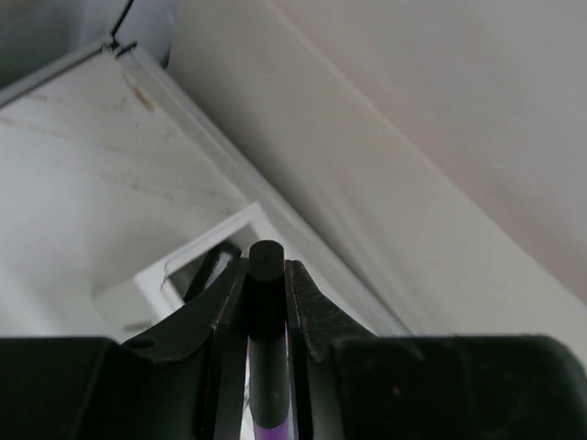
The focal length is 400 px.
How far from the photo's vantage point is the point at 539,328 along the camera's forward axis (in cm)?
41.4

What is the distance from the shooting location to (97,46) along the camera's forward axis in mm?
423

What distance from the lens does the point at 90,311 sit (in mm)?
327

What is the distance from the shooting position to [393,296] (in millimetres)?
516

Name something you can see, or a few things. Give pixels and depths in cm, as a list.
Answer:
- white back wall (443, 157): 35.9 cm

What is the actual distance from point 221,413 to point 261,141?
418mm

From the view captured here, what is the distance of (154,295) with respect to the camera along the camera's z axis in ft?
0.76

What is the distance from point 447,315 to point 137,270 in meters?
0.36

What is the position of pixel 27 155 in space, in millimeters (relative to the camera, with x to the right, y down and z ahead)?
(-225, -55, 328)

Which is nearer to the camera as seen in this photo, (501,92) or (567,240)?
(501,92)

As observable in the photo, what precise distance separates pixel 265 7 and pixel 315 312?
347 mm

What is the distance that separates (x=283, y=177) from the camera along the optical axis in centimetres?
48.8

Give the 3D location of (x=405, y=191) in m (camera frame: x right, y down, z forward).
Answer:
(0.110, -0.028, 0.397)

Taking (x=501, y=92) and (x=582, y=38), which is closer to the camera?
(x=582, y=38)

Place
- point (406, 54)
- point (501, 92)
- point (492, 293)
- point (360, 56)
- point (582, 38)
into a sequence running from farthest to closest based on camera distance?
point (492, 293) > point (360, 56) > point (406, 54) > point (501, 92) > point (582, 38)

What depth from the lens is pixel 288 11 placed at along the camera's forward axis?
35.5cm

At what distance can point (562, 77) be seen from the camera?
27.5 cm

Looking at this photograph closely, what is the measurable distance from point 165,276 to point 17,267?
0.15 m
